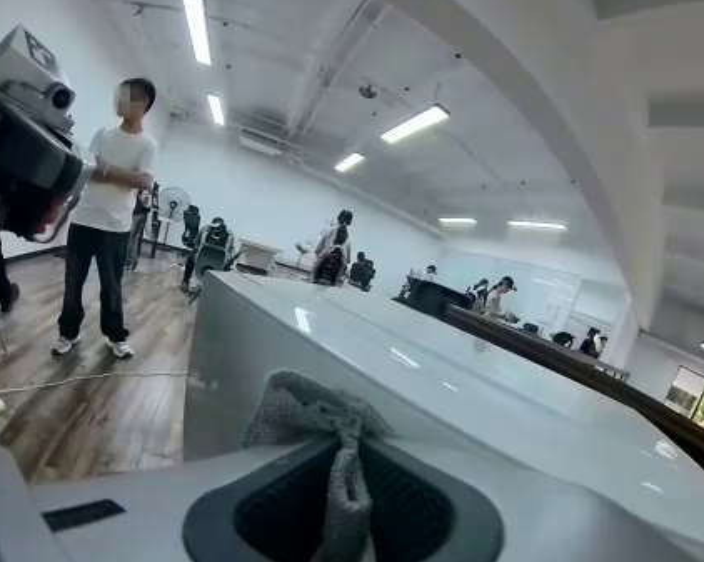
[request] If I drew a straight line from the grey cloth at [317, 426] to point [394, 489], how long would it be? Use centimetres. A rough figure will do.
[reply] 4 centimetres
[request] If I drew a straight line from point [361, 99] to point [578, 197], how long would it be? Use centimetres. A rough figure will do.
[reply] 410 centimetres
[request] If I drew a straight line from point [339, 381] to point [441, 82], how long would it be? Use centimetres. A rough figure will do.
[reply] 383 centimetres
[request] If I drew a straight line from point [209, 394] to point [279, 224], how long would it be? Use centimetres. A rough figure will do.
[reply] 555 centimetres
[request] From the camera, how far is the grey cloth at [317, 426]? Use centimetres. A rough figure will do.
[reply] 10 centimetres
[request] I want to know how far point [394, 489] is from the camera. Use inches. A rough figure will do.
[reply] 3 inches
